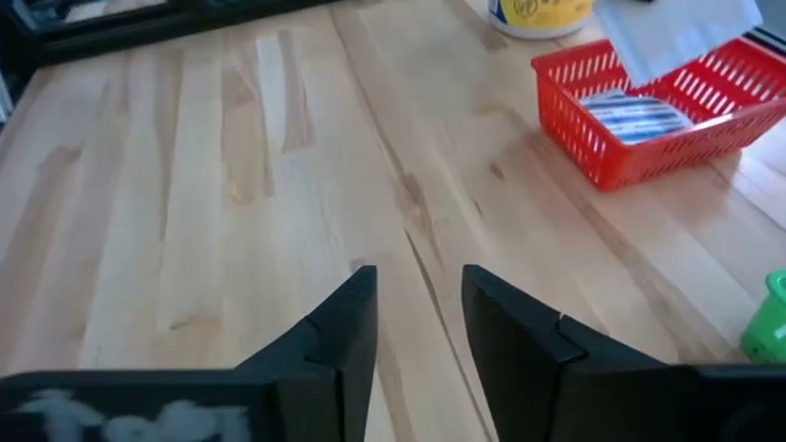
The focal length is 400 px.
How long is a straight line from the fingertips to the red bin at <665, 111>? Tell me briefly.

The distance from the fingertips to the red bin at <665, 111> is 31.7 centimeters.

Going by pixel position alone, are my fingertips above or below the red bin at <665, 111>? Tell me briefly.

In the camera image, the fingertips are below the red bin at <665, 111>.

